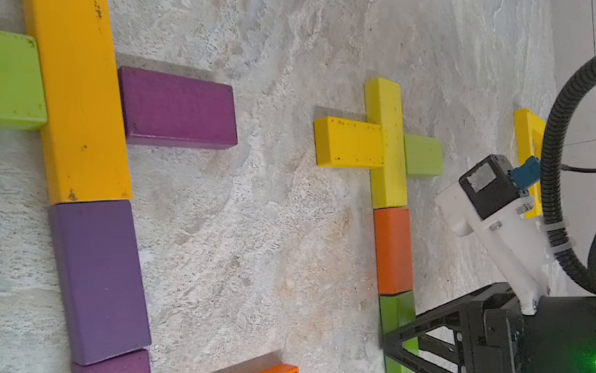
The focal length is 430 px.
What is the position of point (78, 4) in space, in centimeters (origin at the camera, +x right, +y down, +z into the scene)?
(-8.6, -6.5, 18.0)

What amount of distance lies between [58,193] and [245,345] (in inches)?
4.69

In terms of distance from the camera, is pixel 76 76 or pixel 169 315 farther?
pixel 169 315

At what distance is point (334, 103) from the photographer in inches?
12.07

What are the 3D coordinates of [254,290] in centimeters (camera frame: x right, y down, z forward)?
(-2.5, 5.6, 23.8)

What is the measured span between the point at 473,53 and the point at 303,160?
300 mm

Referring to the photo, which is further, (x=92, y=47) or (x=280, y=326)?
(x=280, y=326)

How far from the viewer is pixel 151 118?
195 millimetres

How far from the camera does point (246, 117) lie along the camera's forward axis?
25.0cm

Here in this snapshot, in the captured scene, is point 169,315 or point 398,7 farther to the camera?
point 398,7

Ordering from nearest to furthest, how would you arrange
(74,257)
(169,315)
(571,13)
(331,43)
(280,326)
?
1. (74,257)
2. (169,315)
3. (280,326)
4. (331,43)
5. (571,13)

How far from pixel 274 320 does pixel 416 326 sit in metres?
0.124

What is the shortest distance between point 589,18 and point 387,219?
0.624 metres

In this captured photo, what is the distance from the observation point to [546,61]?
0.675 meters

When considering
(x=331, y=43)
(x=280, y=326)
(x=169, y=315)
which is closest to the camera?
(x=169, y=315)

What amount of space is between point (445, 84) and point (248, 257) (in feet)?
0.935

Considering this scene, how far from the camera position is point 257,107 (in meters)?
0.257

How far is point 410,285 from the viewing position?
328 mm

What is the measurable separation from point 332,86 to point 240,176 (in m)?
0.104

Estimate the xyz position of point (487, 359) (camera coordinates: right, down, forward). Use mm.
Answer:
(120, 103, 259)

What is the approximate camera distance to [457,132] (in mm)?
439

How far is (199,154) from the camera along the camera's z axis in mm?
225

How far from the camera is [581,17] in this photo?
72.8 centimetres
